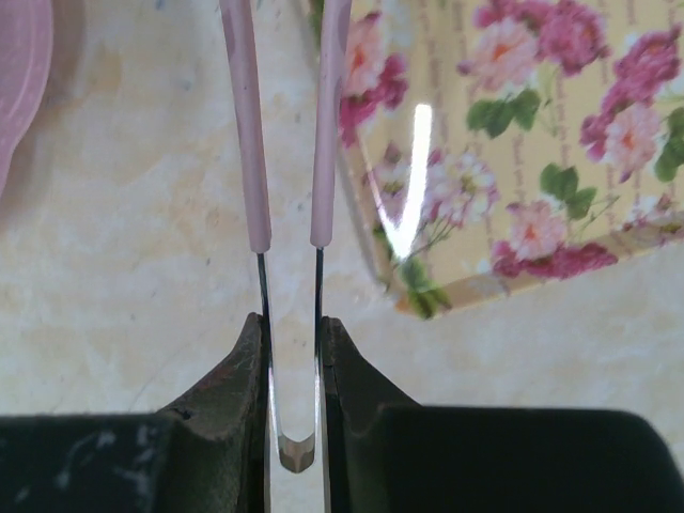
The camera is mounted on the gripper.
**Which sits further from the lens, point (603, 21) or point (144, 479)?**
Point (603, 21).

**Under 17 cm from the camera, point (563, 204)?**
No.

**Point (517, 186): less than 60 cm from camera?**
Yes.

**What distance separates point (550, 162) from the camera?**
24.0 cm.

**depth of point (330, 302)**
24.9 cm.

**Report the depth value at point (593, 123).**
23.7 cm.

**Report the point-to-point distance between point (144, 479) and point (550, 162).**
24.9 cm.

